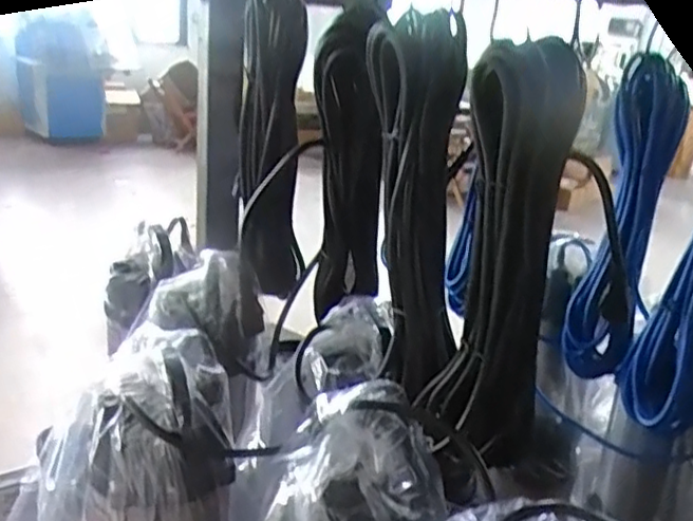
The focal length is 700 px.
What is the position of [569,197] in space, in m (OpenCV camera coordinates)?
(0.319, -0.090, 0.988)

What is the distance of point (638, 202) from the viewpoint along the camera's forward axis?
80.2cm

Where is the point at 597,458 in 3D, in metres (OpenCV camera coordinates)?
(0.337, 0.265, 0.928)

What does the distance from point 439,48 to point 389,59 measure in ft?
0.138

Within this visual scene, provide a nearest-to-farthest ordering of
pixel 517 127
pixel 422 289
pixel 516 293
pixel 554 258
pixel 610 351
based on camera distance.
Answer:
pixel 517 127 < pixel 516 293 < pixel 422 289 < pixel 610 351 < pixel 554 258

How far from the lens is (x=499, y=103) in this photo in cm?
48.2

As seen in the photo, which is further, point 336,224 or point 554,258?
point 554,258

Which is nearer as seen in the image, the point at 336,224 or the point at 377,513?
the point at 377,513

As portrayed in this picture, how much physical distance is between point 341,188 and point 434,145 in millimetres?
154

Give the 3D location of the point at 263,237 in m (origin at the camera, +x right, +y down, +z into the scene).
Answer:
(-0.102, -0.029, 0.856)

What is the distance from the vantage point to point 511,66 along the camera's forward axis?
1.530ft

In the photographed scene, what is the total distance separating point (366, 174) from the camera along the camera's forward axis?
712 mm

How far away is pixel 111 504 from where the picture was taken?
579 millimetres

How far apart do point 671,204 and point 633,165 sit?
44.7 cm

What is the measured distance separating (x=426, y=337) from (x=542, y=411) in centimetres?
52.2

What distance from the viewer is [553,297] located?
1.039m

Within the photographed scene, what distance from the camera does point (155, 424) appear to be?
1.890ft

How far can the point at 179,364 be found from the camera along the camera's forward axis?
1.909 ft

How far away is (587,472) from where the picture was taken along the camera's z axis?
3.051 ft

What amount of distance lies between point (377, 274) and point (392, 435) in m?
0.299

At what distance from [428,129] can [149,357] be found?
312 mm

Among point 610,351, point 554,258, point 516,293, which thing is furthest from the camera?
point 554,258

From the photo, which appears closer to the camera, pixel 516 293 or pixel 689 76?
pixel 516 293
